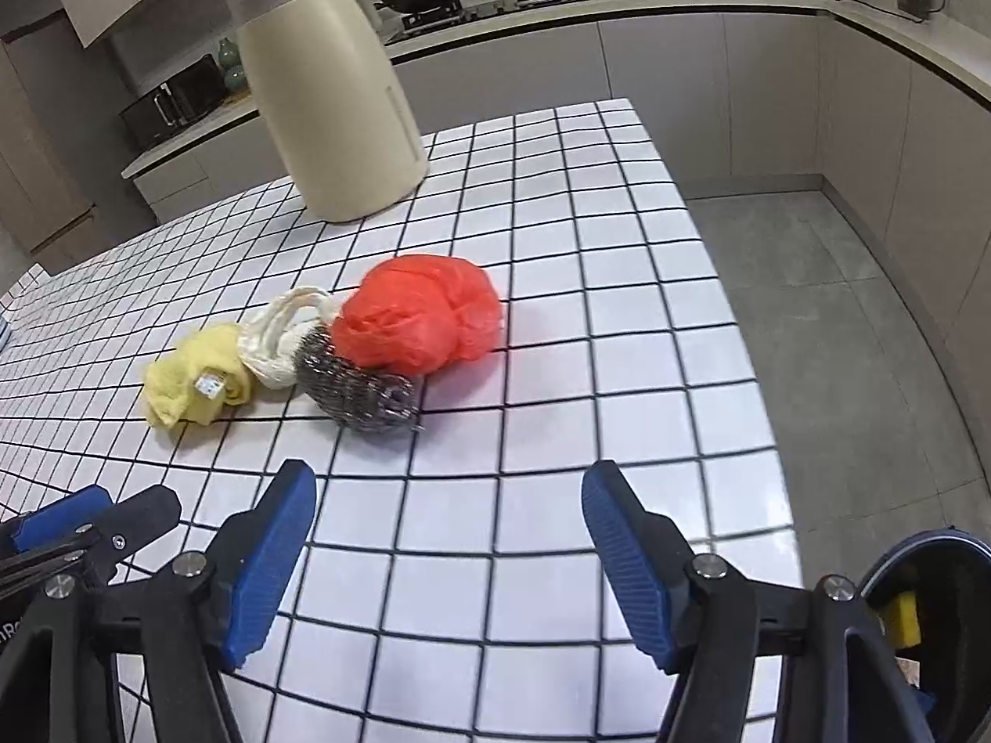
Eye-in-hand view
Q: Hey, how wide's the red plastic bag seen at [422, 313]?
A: It's about 8.3 cm across.
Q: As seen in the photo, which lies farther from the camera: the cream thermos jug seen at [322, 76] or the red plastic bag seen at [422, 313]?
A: The cream thermos jug sits farther back.
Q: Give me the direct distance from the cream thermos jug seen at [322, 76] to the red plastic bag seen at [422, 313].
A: Approximately 24.7 cm.
